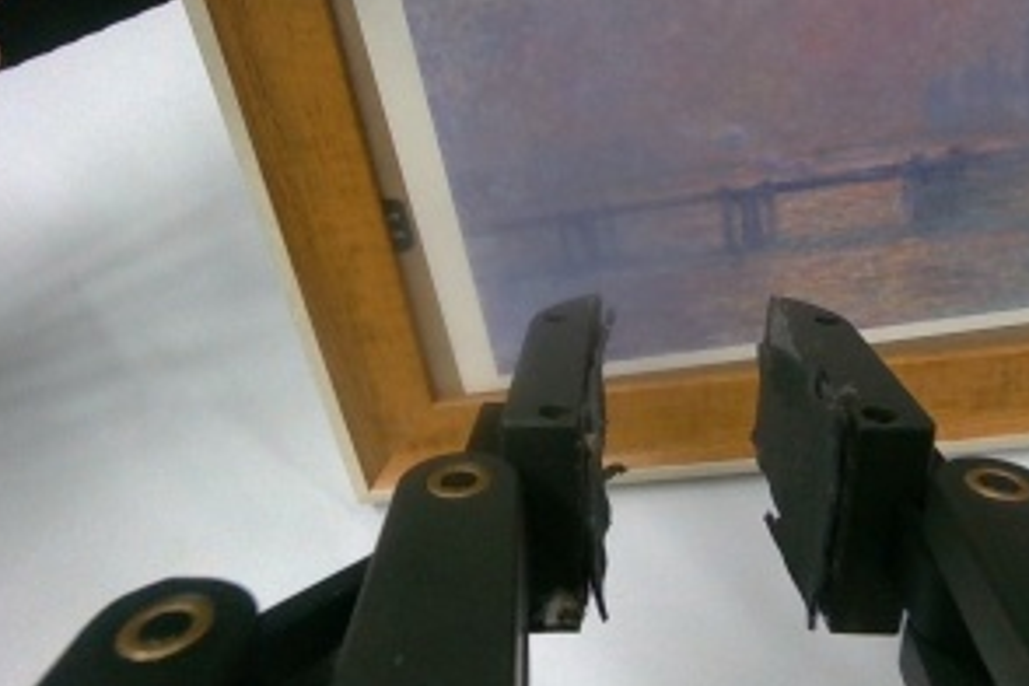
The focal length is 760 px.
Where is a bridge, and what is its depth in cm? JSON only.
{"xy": [841, 180], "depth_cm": 18.4}
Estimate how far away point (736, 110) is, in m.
0.18
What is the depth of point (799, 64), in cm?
17.1
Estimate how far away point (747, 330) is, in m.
0.20
